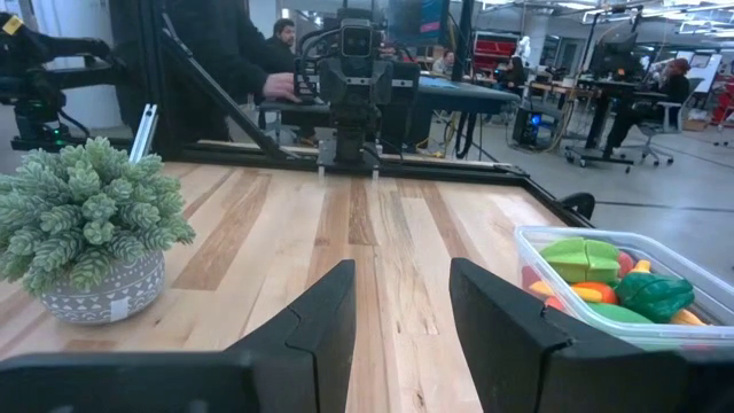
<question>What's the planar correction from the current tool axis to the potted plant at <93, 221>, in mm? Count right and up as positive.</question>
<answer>-209, -46</answer>
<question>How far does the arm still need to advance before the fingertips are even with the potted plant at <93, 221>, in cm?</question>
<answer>14.9</answer>
